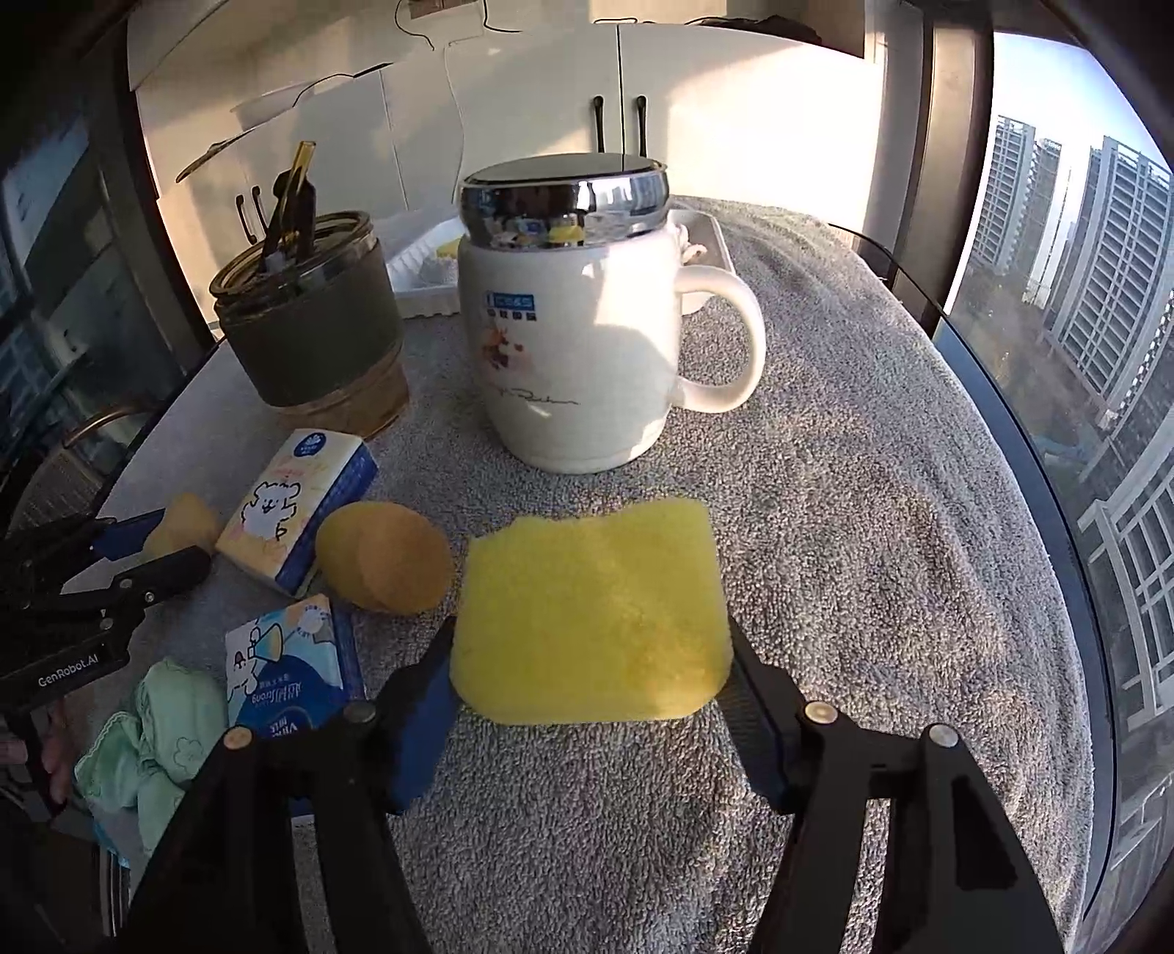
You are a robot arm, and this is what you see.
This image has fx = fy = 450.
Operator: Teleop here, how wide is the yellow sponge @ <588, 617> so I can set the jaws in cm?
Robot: 6.4
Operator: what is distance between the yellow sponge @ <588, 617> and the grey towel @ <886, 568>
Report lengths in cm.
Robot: 13.2
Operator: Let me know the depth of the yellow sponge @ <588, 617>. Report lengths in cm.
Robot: 10.0
